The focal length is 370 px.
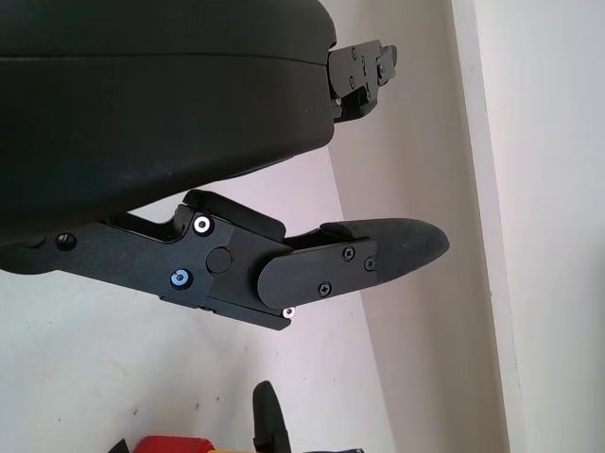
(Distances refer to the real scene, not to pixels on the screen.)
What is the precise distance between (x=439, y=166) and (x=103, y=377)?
48.5cm

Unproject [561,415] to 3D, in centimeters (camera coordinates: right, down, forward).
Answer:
(42.4, 31.6, 60.2)

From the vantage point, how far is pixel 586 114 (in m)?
0.470

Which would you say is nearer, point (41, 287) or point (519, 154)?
point (41, 287)

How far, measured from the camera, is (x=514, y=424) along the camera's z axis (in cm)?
61.8

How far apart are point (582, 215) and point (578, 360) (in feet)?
0.766

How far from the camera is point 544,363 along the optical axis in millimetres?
581

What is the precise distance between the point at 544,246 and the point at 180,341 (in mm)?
515

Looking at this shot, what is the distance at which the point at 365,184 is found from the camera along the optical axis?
57.5 cm

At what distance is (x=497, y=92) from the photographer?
48.4cm

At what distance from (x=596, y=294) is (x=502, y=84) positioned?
0.334 metres

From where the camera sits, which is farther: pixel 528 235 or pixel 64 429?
pixel 528 235

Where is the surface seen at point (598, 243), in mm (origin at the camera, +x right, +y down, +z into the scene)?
(414, 29, 511)

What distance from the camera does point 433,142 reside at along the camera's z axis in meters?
0.528

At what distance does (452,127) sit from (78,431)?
0.518 m

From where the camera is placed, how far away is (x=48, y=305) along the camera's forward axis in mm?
173

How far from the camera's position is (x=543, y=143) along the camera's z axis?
1.610ft

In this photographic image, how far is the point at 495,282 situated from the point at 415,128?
257 millimetres

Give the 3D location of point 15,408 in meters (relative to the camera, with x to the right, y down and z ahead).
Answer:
(-0.118, 0.077, 0.152)

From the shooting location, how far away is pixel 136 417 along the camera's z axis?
0.211m

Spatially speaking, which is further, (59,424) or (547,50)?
(547,50)
